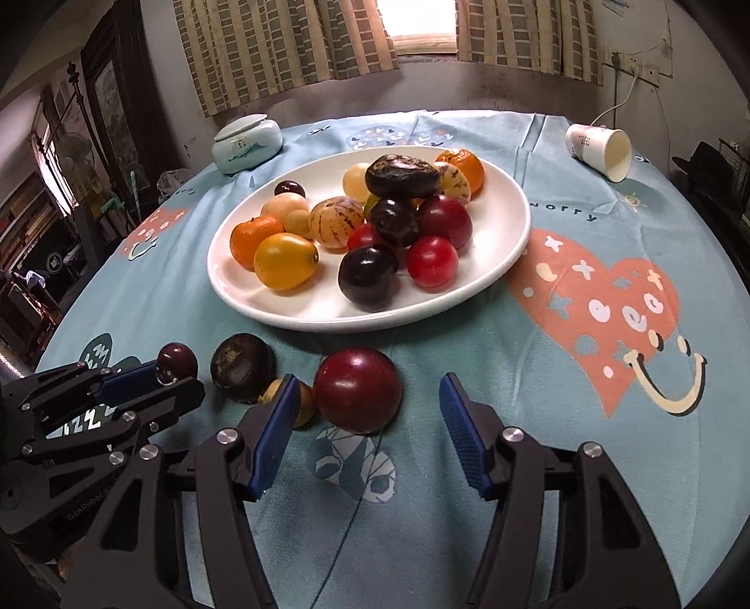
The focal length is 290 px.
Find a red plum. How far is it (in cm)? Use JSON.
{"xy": [357, 396], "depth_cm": 11.5}
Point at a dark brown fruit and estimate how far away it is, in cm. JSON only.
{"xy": [242, 361], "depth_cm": 14.3}
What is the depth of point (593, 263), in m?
0.17
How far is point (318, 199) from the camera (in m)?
0.28
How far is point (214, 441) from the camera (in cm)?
7.0
